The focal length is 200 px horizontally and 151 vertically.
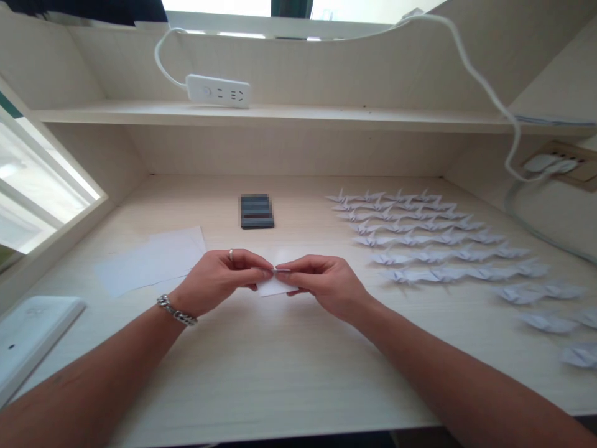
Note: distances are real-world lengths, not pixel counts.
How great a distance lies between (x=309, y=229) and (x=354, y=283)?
8.27 inches

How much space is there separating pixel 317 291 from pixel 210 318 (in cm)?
16.3

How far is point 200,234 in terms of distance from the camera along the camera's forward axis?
37.9cm

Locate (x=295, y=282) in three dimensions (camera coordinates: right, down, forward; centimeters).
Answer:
(-0.5, 9.4, 23.4)

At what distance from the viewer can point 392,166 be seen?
70.8cm

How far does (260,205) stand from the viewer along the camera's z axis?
0.473 meters

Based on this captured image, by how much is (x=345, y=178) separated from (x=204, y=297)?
638 mm

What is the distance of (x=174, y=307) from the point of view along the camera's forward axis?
0.617 ft

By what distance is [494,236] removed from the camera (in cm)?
46.5

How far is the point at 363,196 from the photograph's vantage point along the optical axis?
557 mm

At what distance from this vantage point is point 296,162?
2.110 feet

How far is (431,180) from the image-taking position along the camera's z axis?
0.733 metres

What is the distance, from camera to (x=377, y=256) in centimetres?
38.5

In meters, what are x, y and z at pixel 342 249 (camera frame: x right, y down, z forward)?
(0.082, 0.065, 0.395)

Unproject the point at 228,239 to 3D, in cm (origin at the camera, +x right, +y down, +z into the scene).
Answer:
(-14.2, 4.2, 37.7)
